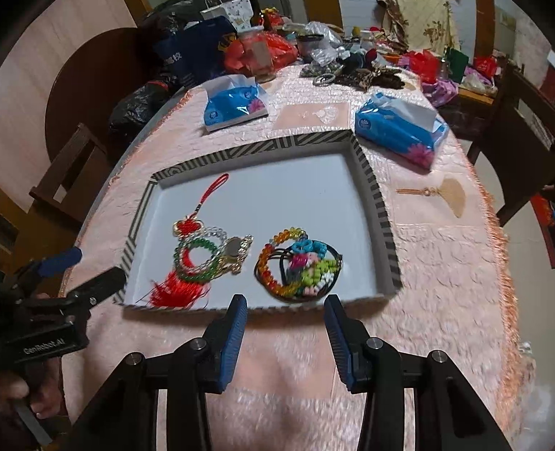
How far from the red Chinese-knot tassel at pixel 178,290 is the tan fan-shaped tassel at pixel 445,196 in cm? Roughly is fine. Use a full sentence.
The segment joining the tan fan-shaped tassel at pixel 445,196 and the red Chinese-knot tassel at pixel 178,290 has a length of 36 centimetres.
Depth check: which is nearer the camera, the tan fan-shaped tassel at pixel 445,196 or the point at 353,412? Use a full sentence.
For the tan fan-shaped tassel at pixel 445,196 versus the point at 353,412, closer to the camera is the point at 353,412.
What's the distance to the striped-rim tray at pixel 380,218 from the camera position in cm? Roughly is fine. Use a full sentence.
The range from the camera to the striped-rim tray at pixel 380,218 is 21 centimetres.
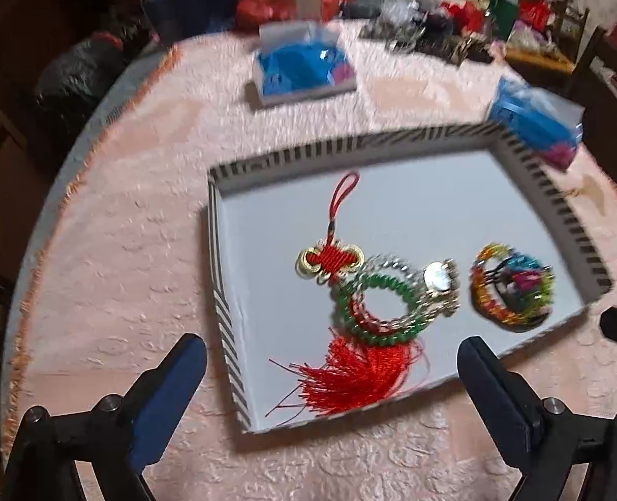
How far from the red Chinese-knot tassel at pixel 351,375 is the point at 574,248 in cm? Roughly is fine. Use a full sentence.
The segment joining the point at 574,248 and the red Chinese-knot tassel at pixel 351,375 has a length of 25 centimetres.
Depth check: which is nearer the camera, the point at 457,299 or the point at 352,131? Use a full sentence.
For the point at 457,299 versus the point at 352,131, closer to the camera is the point at 457,299.
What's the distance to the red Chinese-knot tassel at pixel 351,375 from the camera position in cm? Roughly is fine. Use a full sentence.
The range from the camera to the red Chinese-knot tassel at pixel 351,375 is 20 centimetres.
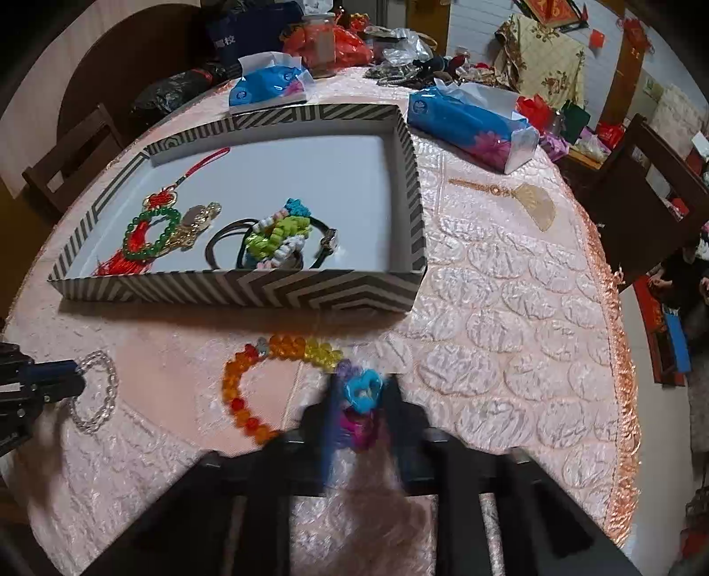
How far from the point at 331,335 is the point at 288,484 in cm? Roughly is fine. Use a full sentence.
The segment joining the point at 288,484 and the point at 331,335 has a length of 8 centimetres.
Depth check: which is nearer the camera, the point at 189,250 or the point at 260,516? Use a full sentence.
For the point at 189,250 versus the point at 260,516, closer to the camera is the point at 260,516.
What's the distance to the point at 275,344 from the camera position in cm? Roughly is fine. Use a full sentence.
The range from the camera to the point at 275,344 is 13 centimetres.
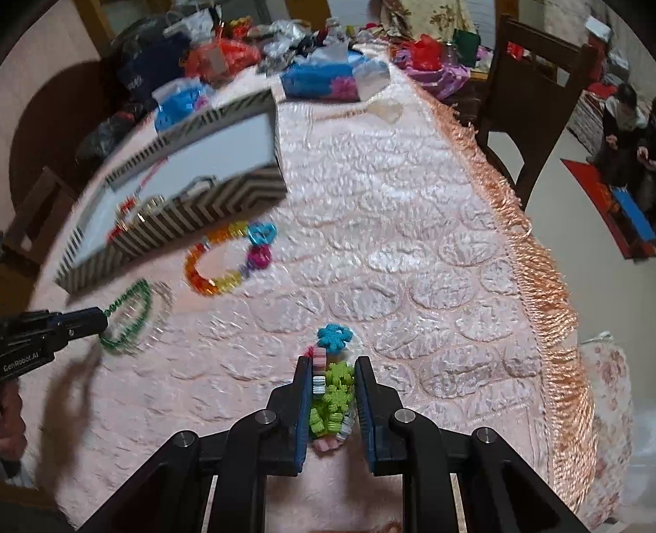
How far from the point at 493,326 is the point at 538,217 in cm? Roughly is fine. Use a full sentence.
The segment joining the point at 538,217 and the point at 493,326 has a length of 127 centimetres.
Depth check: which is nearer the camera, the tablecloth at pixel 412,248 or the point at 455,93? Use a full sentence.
For the tablecloth at pixel 412,248 versus the point at 455,93, closer to the camera is the tablecloth at pixel 412,248.
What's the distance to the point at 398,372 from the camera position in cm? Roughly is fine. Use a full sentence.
The range from the camera to the point at 398,372 is 13 centimetres.
